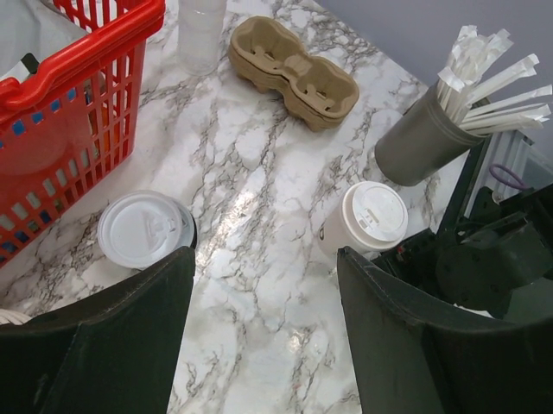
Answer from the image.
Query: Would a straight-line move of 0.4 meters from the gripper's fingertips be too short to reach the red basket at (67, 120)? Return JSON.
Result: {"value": false}
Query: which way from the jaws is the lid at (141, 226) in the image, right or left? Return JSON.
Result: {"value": "left"}
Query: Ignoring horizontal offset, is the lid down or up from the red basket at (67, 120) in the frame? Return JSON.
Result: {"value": "down"}
